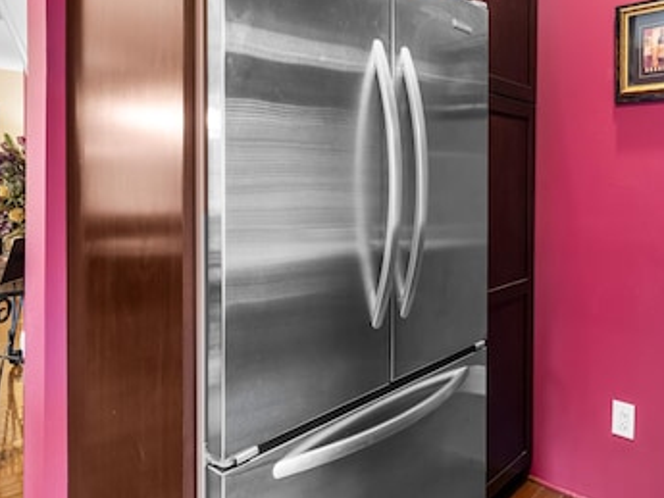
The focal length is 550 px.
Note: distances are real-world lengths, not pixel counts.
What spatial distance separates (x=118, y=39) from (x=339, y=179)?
1.90 feet

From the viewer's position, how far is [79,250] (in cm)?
151

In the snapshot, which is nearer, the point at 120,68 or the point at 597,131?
the point at 120,68

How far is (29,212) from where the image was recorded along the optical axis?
64.4 inches

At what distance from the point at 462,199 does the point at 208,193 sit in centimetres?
75

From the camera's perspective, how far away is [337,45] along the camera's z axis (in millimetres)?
1097

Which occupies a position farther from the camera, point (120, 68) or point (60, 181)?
point (60, 181)

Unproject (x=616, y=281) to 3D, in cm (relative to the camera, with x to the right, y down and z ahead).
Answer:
(101, 12, 180)

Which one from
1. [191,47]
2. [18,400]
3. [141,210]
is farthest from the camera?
[18,400]

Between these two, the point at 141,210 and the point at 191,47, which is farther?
the point at 141,210

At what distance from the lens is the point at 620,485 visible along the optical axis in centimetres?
186

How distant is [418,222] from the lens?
1318 mm

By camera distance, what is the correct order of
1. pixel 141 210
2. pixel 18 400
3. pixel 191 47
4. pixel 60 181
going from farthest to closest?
pixel 18 400
pixel 60 181
pixel 141 210
pixel 191 47

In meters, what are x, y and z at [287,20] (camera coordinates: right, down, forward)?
(-0.08, -0.43, 1.02)

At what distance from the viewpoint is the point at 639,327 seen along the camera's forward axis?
175 cm

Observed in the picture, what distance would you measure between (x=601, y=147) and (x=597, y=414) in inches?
38.4

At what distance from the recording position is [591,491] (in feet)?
6.37

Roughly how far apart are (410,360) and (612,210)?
3.20 feet

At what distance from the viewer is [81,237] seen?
4.91ft

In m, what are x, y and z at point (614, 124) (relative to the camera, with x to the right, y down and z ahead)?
(0.99, -0.44, 1.74)

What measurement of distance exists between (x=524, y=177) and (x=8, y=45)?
6253mm

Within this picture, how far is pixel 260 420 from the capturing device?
1.08 metres

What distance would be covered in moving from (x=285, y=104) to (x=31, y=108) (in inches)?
34.7
